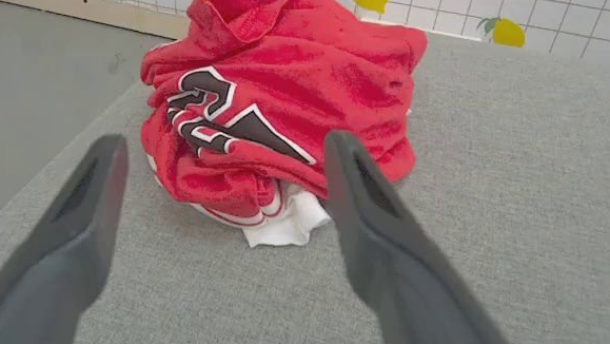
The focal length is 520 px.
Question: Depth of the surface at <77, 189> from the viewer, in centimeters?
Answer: approximately 8.7 cm

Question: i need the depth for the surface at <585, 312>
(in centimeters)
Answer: approximately 26.7 cm

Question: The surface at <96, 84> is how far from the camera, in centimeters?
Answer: approximately 104.4 cm

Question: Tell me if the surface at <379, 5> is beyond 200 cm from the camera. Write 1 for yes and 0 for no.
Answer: 0

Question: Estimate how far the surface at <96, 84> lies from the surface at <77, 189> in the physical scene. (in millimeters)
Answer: approximately 1057 mm

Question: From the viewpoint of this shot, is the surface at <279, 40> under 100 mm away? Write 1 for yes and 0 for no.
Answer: 0

